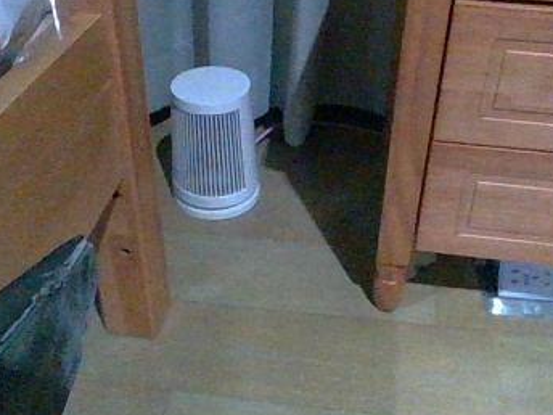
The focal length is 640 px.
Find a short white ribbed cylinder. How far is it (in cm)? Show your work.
Pixel: (216, 180)
Edges: (214, 66), (216, 219)
Apparent span = sqrt((216 - 214)^2 + (219 - 66)^2) = 153 px
True span: about 21.9 cm
Depth = focal length * true span / apparent span = 640 * 21.9 / 153 = 91.6 cm
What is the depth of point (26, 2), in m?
0.432
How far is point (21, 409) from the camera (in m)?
0.080
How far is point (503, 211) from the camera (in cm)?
65.3
